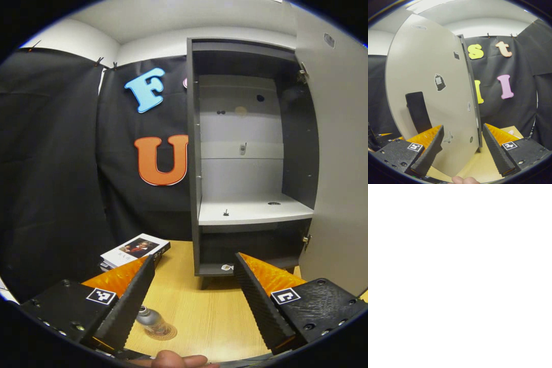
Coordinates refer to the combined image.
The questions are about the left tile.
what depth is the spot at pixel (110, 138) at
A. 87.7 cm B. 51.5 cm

A

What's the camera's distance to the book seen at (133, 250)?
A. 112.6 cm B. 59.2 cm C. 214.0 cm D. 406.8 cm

B

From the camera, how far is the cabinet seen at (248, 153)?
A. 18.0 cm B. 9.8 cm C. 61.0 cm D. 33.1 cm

C

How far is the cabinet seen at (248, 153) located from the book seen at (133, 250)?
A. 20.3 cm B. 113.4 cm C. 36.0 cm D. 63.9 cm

D

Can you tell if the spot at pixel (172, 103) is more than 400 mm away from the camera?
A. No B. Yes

B

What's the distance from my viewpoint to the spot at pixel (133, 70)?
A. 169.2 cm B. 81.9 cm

B

